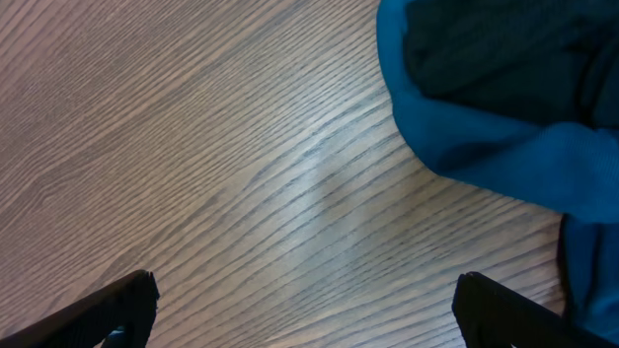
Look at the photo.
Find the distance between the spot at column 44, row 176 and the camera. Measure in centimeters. 28.7
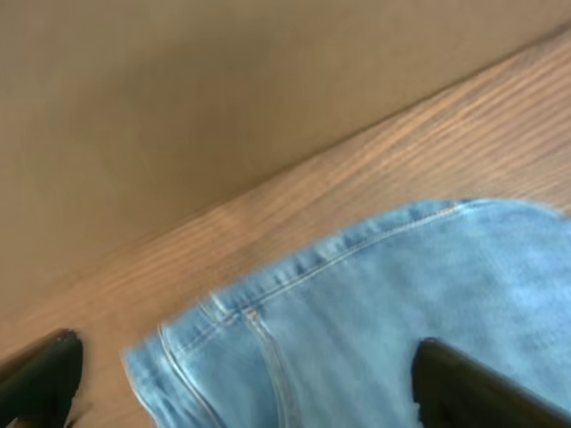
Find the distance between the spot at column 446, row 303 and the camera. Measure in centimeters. 26.1
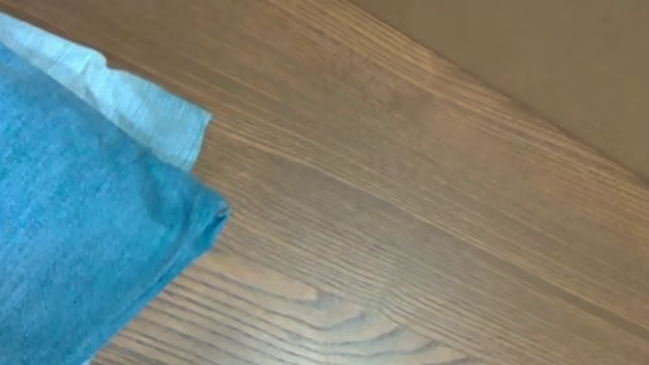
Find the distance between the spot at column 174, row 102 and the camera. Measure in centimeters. 39.0
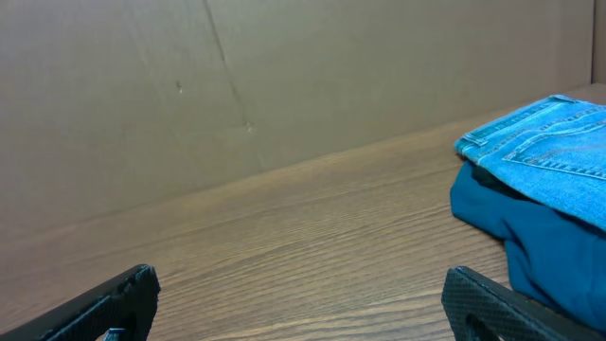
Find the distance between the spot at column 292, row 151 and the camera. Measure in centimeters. 63.4
